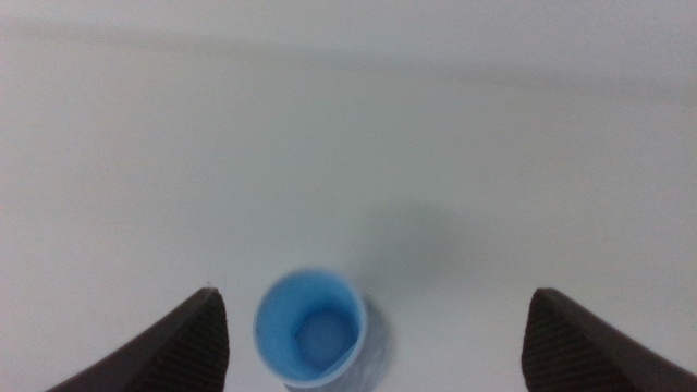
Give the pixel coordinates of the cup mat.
I don't see the cup mat anywhere in the frame.
What is the depth value of pixel (474, 243)?
It's roughly 15.1 inches from the lens.
